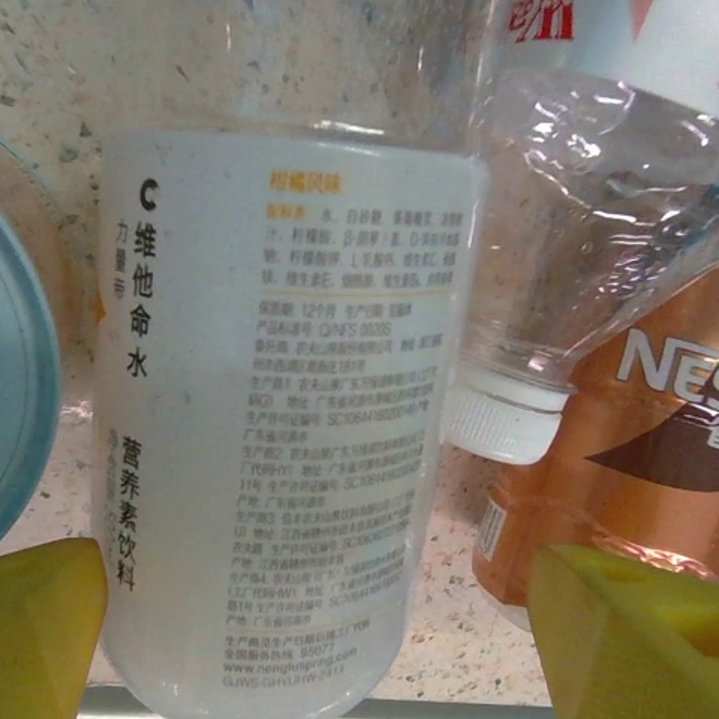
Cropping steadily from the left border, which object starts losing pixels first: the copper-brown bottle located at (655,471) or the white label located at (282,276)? the white label
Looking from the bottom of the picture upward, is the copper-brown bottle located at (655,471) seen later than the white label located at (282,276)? no
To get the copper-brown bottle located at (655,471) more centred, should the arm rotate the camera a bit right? yes
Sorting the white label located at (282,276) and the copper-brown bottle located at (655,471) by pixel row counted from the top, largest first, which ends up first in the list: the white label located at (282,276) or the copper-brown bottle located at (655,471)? the copper-brown bottle
